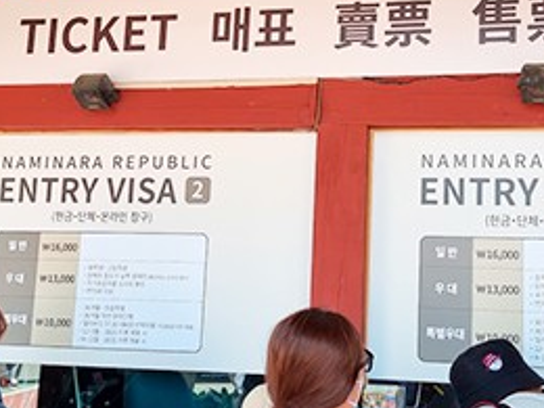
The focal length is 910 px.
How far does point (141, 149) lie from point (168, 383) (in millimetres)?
721

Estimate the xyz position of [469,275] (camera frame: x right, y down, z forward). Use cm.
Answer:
(55, 20, 249)

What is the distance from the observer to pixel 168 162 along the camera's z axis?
9.34ft

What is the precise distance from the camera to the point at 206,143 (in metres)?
2.81

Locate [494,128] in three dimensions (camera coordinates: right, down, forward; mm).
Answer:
(623, -210, 2497)

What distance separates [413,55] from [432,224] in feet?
1.63

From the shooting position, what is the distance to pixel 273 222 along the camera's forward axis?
8.92 ft

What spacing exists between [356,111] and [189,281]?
72 cm

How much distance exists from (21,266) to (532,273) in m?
1.57

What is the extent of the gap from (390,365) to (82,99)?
122cm

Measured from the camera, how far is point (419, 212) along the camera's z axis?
2.56m

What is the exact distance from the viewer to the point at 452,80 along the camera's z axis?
2531 millimetres

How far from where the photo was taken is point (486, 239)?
249 centimetres

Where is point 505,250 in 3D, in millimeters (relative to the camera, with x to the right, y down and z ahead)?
(641, 127, 2465)

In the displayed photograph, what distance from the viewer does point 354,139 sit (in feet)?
8.53

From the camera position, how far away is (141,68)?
2.88 metres

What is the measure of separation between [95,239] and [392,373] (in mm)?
1013

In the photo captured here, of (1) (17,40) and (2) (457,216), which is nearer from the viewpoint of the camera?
(2) (457,216)

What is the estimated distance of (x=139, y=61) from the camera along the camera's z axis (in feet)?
9.47
